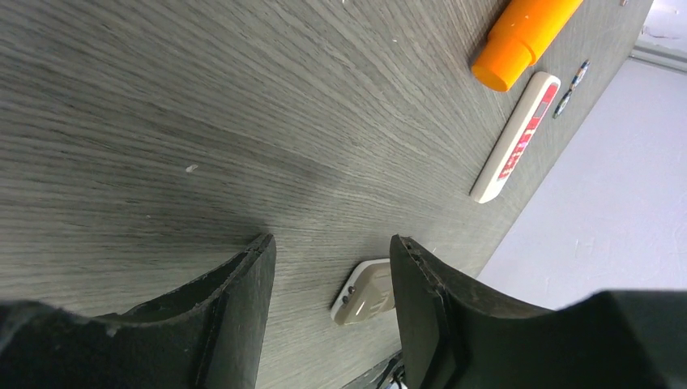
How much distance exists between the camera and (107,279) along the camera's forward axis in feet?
0.338

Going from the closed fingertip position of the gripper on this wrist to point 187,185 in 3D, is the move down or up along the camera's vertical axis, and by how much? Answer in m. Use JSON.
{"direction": "up", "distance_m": 0.021}

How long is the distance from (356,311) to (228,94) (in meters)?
0.175

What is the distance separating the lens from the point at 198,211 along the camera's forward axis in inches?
4.51

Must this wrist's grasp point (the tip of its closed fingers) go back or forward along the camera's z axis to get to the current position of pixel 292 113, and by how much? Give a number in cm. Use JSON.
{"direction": "back", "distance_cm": 2.7}

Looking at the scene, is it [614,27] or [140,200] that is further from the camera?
[614,27]

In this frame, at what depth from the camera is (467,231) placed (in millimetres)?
455

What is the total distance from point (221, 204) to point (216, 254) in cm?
2.3

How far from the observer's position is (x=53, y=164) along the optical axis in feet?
0.255

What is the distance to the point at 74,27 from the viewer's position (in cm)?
6.8

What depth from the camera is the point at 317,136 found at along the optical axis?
0.139 m

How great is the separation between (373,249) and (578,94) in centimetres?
47.9

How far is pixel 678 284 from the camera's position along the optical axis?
676 mm

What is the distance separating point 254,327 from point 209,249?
0.123 feet

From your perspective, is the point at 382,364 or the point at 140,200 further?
the point at 382,364

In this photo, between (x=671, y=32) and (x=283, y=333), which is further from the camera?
(x=671, y=32)

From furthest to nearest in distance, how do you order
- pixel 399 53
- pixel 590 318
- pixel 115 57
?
pixel 399 53
pixel 115 57
pixel 590 318

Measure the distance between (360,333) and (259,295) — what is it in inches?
9.72

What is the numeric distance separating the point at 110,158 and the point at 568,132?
0.777 metres

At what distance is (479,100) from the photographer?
0.245 meters

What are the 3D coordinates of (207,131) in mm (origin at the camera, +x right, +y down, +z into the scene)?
(-40, -19, 102)

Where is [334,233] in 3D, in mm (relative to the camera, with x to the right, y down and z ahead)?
(-5, 21, 193)

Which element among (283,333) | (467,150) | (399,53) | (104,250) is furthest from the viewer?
(467,150)

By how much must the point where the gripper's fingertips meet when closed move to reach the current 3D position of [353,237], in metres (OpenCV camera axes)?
(0.009, 0.007, 0.063)

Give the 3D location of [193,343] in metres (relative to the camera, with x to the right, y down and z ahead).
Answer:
(-0.026, 0.026, 0.060)

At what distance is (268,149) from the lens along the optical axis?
12.4 centimetres

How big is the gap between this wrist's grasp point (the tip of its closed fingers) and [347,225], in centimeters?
4.9
